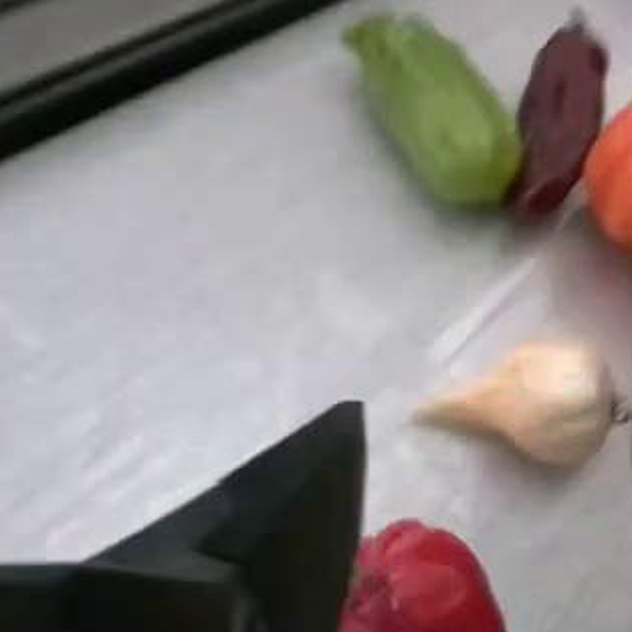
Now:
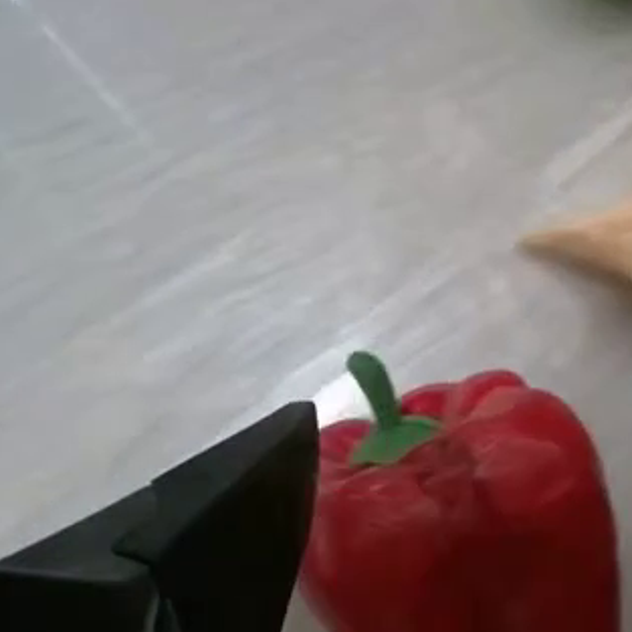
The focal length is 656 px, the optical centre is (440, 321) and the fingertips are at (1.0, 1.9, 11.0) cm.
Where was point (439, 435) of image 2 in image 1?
[365, 573]
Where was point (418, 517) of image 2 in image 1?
out of view
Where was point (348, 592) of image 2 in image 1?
out of view
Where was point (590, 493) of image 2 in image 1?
[481, 600]
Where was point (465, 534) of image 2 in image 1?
out of view
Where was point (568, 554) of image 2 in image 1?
out of view
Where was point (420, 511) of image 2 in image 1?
[357, 631]
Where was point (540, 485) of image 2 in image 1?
[443, 596]
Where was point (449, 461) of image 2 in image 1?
[373, 592]
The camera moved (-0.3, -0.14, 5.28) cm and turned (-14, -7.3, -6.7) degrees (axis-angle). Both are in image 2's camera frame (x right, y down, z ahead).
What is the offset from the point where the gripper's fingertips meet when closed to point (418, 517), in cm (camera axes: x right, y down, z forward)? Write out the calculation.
Match in image 1: out of view, so can't triangulate
Estimated depth ~ 11.6 cm
Right of the camera = (x - centre x) * depth / focal length = (418 - 440) * 11.6 / 656 = -0.4 cm
Down from the camera = (y - centre y) * depth / focal length = (517 - 321) * 11.6 / 656 = 3.5 cm
Offset = (right, down, depth) - fingertips = (-0.4, 3.5, 11.6) - (1.0, 1.9, 11.0) = (-1.4, 1.6, 0.6) cm
Between the fingers? maybe
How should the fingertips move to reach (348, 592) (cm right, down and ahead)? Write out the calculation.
Match in image 1: out of view, so can't triangulate
Estimated depth ~ 11.7 cm
Right of the camera = (x - centre x) * depth / focal length = (348 - 440) * 11.7 / 656 = -1.6 cm
Down from the camera = (y - centre y) * depth / focal length = (592 - 321) * 11.7 / 656 = 4.8 cm
Offset = (right, down, depth) - fingertips = (-1.6, 4.8, 11.7) - (1.0, 1.9, 11.0) = (-2.6, 2.9, 0.7) cm
Between the fingers? no
